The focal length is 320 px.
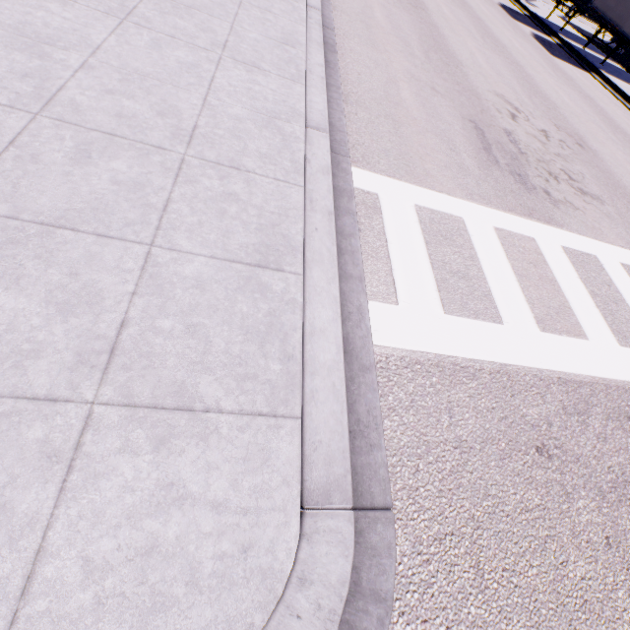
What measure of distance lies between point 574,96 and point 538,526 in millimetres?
15990

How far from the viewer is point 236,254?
271 cm

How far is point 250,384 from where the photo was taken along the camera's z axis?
85.0 inches

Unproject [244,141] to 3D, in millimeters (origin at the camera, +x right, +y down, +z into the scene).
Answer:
(-802, -1979, 3588)

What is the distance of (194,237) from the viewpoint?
2.66 m

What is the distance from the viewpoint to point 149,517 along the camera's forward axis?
5.36ft

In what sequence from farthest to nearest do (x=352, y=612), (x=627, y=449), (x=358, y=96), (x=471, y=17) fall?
(x=471, y=17) → (x=358, y=96) → (x=627, y=449) → (x=352, y=612)

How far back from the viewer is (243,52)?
474 cm

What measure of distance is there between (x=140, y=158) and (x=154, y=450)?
2.60 m

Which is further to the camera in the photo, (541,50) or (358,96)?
(541,50)

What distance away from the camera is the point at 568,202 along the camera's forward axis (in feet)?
20.8

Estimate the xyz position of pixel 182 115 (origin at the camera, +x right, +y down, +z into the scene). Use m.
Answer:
(-1.46, -2.20, 3.48)

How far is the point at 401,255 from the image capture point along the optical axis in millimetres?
3818

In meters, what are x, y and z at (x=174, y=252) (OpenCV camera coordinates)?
(-1.12, -0.50, 2.52)

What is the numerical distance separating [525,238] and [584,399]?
8.65ft

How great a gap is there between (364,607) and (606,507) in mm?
2542

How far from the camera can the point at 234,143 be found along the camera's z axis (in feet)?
11.5

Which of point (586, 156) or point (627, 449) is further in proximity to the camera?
point (586, 156)

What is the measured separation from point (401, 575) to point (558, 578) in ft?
4.41

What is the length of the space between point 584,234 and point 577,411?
160 inches

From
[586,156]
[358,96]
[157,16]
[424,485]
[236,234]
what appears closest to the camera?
[424,485]

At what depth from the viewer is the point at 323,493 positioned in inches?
75.7

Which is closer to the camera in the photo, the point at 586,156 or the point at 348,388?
the point at 348,388
